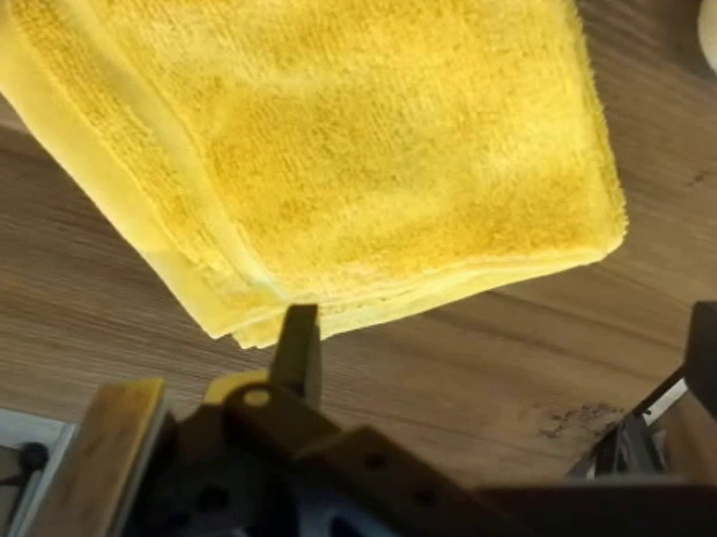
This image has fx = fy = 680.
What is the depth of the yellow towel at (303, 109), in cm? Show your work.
Actual size ≈ 16.4 cm
Edges: (64, 168), (585, 40)
Apparent size = √((585 − 64)² + (168 − 40)²) = 536 px
Depth = focal length × actual size ÷ apparent size = 680 × 16.4 ÷ 536 = 20.8 cm
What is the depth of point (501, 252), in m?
0.234
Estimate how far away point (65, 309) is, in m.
0.283
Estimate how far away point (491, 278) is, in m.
0.244
